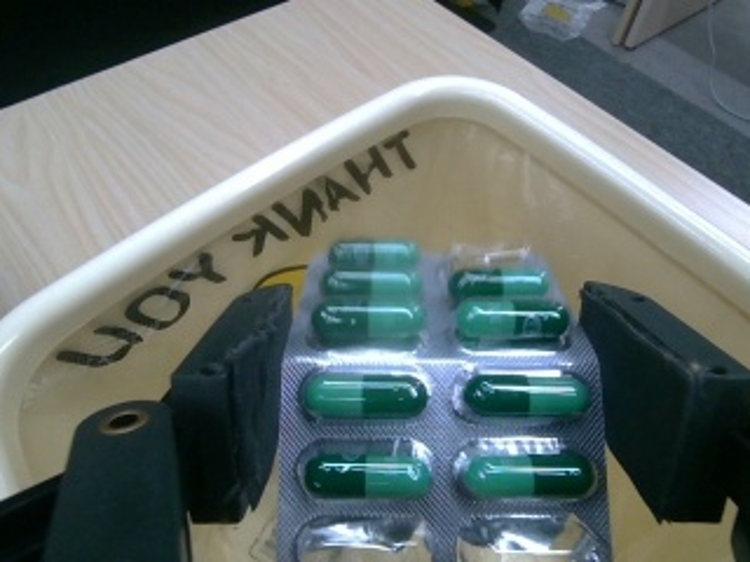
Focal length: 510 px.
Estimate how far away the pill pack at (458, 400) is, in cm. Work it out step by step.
Actual size ≈ 5.0 cm
Edges: (282, 400), (601, 400)
Size in the image = 601 - 282 = 319 px
Distance from the camera = focal length · actual size / size in the image = 510 · 5.0 / 319 = 8.0 cm
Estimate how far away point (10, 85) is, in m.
1.06
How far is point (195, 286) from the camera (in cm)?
13.9
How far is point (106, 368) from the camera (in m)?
0.13
